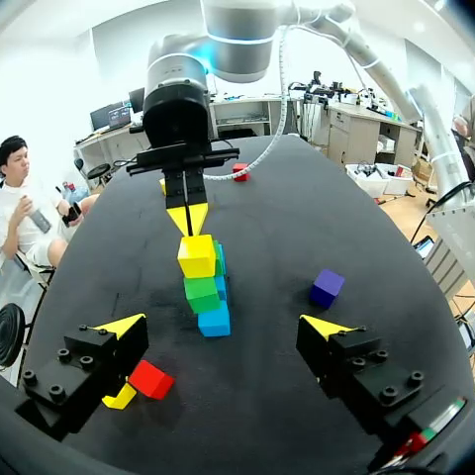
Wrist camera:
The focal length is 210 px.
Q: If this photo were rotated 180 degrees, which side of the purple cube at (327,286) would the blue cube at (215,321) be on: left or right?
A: right
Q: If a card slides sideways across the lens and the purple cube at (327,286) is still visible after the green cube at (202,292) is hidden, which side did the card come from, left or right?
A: left
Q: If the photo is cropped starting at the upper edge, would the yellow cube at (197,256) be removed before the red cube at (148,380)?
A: yes
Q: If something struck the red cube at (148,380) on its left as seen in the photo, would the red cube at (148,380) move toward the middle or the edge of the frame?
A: the middle
